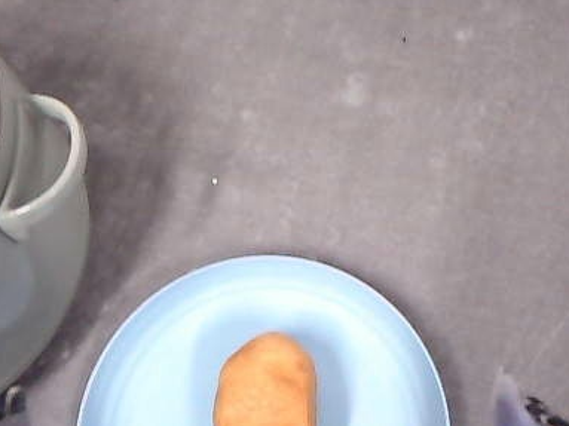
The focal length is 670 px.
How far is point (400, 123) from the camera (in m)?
0.449
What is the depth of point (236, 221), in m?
0.436
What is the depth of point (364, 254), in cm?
41.6
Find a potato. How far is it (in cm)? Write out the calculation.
Position in the image: (263, 413)
Opposite edges: (214, 424), (314, 424)
Size in pixels = 314 - 214 = 100 px
Real size ~ 4.9 cm
Depth = focal length * real size / size in pixels = 670 * 4.9 / 100 = 32.8 cm
